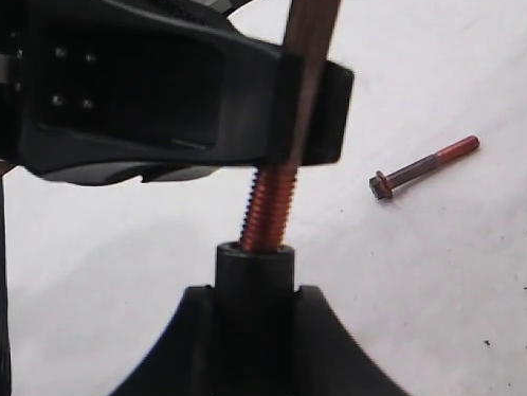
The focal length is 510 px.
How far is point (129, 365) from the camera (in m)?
0.348
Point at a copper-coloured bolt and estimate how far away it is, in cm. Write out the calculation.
Position in the image: (383, 184)
Edges: (372, 191), (470, 135)
Span in the image = sqrt((470 - 372)^2 + (191 - 135)^2) = 113 px
True span: about 7.4 cm
Distance from the camera = focal length * true span / span in the image = 510 * 7.4 / 113 = 33.4 cm
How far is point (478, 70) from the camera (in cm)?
40.0
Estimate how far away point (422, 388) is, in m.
0.253
